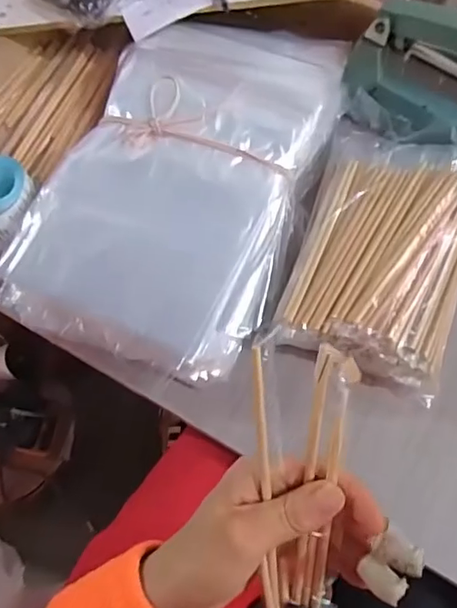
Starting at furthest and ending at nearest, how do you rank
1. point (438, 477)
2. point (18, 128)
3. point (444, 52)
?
point (18, 128), point (444, 52), point (438, 477)

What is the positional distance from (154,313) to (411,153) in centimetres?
31.1

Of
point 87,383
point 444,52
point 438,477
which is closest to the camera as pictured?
point 438,477

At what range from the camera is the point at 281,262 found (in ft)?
1.64

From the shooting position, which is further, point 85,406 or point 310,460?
point 85,406

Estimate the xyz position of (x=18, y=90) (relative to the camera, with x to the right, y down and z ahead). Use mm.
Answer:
(-242, -246, 616)

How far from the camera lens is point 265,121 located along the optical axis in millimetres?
537

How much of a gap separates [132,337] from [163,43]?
13.15 inches

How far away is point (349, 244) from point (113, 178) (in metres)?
0.23

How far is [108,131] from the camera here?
535 mm

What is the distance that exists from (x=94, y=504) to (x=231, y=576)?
2.414 ft

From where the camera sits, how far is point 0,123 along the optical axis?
59.7 cm

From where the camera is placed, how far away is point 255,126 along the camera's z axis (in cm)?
53.5

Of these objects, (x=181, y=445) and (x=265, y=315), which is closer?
(x=265, y=315)

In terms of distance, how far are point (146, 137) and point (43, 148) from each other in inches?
5.67

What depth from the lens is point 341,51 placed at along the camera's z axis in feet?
1.96

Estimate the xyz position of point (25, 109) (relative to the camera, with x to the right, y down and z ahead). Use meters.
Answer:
(-0.233, -0.222, 0.611)

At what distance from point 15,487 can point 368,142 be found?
0.76 m

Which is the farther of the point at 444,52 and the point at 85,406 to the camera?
the point at 85,406

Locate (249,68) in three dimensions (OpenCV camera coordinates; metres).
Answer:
(0.023, -0.250, 0.567)

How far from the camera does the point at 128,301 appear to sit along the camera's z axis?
465 millimetres

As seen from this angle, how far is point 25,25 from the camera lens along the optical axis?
0.60m

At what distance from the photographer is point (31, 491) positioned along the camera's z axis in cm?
86.1
